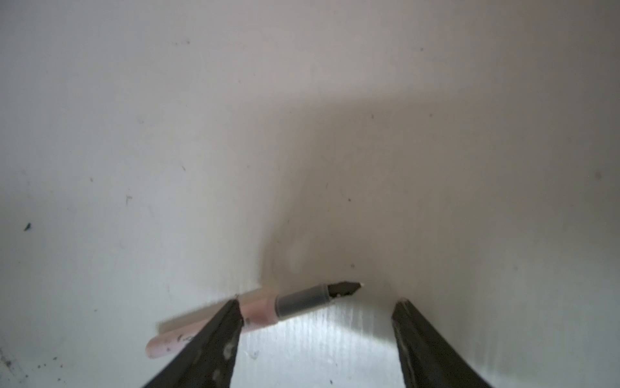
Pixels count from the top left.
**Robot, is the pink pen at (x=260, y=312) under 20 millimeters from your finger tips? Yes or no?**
No.

